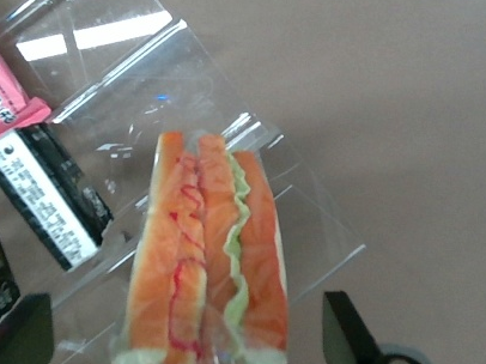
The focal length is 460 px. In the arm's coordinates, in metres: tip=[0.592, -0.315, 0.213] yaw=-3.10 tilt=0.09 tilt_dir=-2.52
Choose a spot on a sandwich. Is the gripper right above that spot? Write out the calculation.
Sandwich: pixel (206, 259)
Going straight down, the gripper lands at: (191, 297)
Offset right in the image: about 0.006 m
Offset up in the image: about 0.013 m
Image right, in the arm's axes = (cos(yaw), sin(yaw)) = (cos(-3.10), sin(-3.10)) = (-0.999, -0.042)
Image up, in the arm's axes = (-sin(yaw), cos(yaw)) = (0.042, -0.999)
Move = offset right * image right + offset up * image up = 0.006 * (-0.999, -0.042) + 0.013 * (0.042, -0.999) = (-0.005, -0.013) m
New position = tip + move = (0.592, -0.315) + (-0.005, -0.013) = (0.587, -0.328) m
Distance to move = sqrt((-0.005)^2 + (-0.013)^2) = 0.014 m
Lined up (within 0.02 m)? 0.014 < 0.02, so yes
